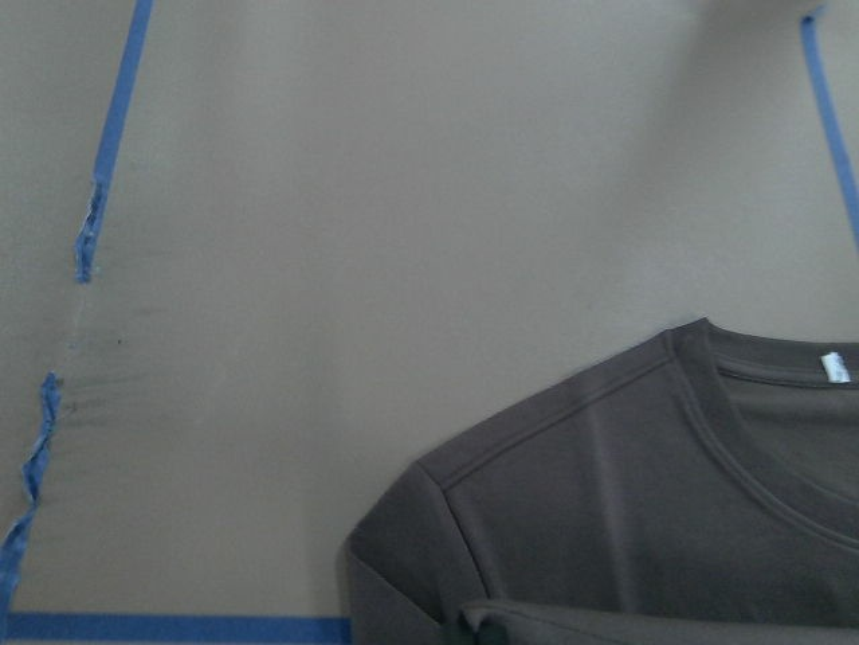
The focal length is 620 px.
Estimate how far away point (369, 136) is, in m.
0.335
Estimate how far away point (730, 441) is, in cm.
28.4
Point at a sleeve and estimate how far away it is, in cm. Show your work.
Pixel: (412, 570)
Edges: (348, 560), (468, 550)
Apparent span = √((468 − 348)² + (560 − 550)²) = 120 px
Real span ≈ 5.0 cm
Depth = focal length × real span / apparent span = 620 × 5.0 / 120 = 25.8 cm
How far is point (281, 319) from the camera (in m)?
0.295
